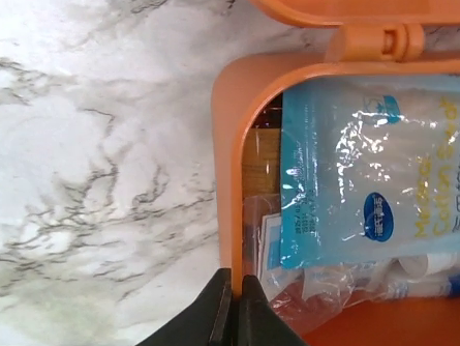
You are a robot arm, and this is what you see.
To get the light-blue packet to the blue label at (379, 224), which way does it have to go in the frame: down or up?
down
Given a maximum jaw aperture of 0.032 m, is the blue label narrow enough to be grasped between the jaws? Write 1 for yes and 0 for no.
1
